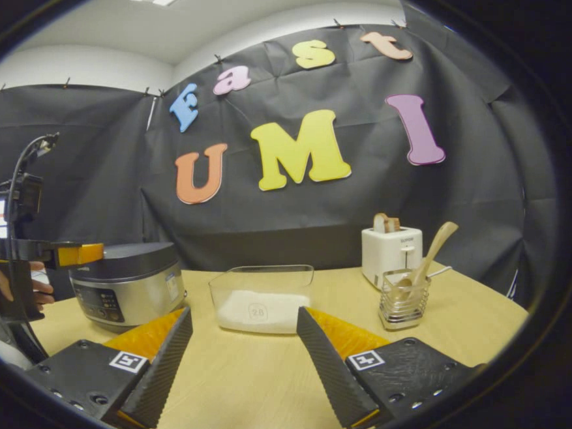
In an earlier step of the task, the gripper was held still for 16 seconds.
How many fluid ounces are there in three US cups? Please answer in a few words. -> 24 US fluid ounces
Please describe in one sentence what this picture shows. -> A fisheye view shows two black and orange gripper fingers before a wooden table holding a silver and black cooker, a clear container with white contents, a white toaster with bread and a clear holder with wooden utensils, against a black backdrop with colourful letters.
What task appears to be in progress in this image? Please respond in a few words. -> Kitchen-related manipulation with grippers
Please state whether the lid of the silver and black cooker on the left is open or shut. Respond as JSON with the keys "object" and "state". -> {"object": "cooker lid", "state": "shut"}
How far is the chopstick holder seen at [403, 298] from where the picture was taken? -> Approximately 306mm.
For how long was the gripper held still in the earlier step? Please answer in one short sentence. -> The gripper was held still for 16 seconds.
